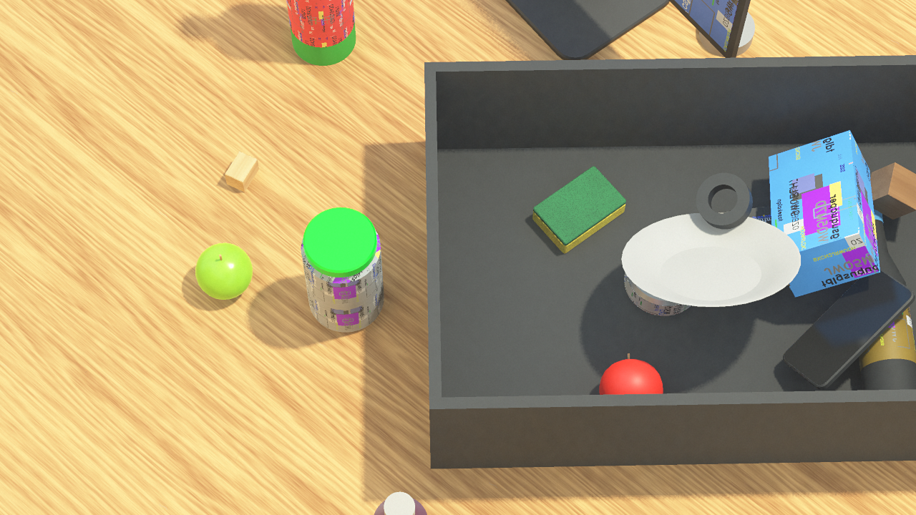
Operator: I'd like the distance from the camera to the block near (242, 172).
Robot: ~2.10 meters
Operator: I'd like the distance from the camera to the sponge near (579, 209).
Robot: ~2.08 meters
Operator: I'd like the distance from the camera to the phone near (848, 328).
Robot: ~1.98 meters
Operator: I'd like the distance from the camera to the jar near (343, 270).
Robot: ~1.91 meters
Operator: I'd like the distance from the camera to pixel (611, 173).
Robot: ~2.13 meters
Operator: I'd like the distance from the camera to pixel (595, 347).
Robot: ~2.03 meters
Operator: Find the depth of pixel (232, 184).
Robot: ~2.12 meters
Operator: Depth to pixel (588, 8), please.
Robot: ~2.22 meters
